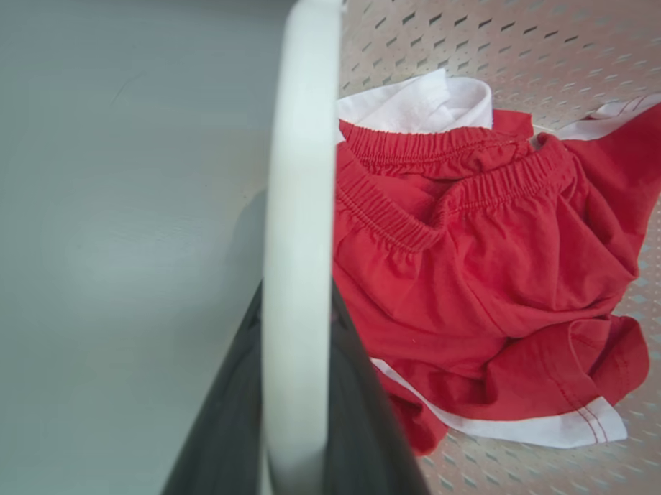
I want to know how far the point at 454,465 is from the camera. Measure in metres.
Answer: 0.170 metres
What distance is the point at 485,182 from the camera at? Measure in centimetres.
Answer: 18.3 centimetres
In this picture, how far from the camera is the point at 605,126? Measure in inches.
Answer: 9.2 inches
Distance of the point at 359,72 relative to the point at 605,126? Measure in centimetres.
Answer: 16.6 centimetres
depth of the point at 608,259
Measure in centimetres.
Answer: 19.1 centimetres
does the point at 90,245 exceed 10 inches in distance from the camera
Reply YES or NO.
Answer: NO
